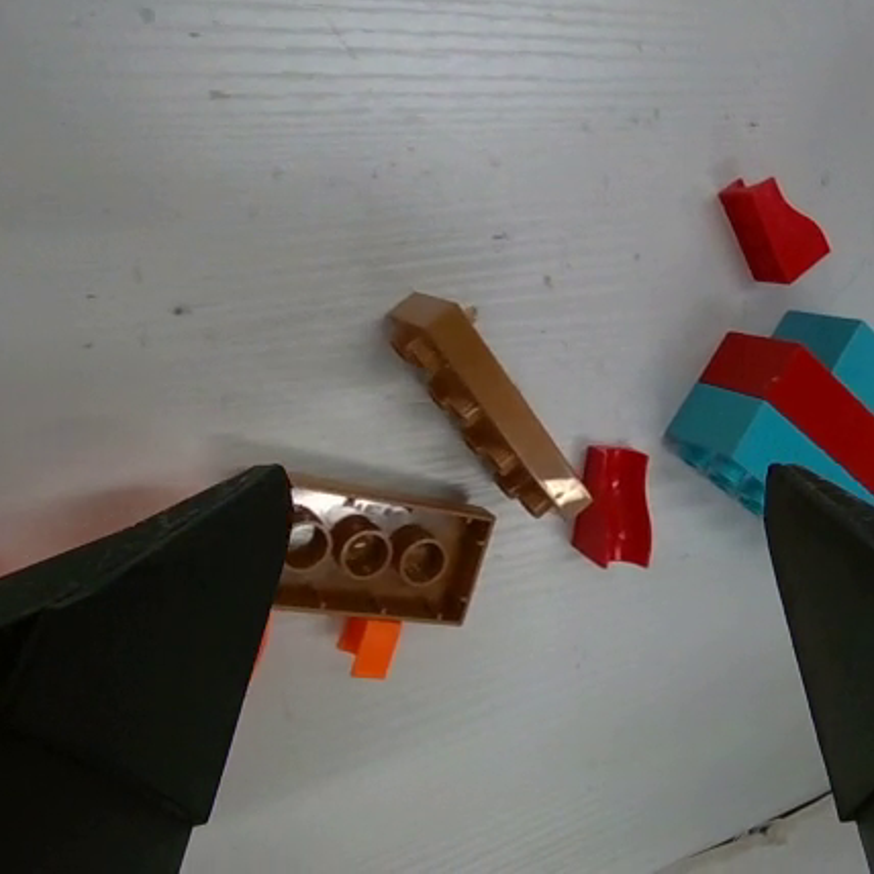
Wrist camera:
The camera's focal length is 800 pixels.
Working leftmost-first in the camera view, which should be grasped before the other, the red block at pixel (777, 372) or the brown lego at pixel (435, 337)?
the brown lego
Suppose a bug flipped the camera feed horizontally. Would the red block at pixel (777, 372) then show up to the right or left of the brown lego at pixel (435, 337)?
left
